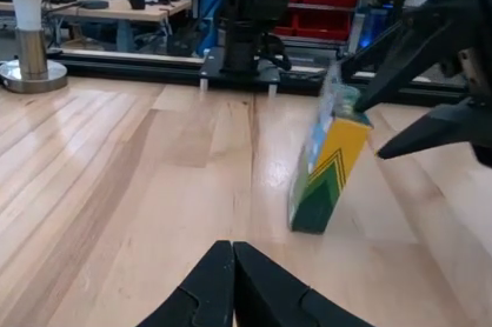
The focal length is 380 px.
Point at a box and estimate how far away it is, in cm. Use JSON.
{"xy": [340, 128], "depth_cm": 25.0}
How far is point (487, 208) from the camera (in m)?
0.34
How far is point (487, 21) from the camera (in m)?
0.23
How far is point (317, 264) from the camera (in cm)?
27.2
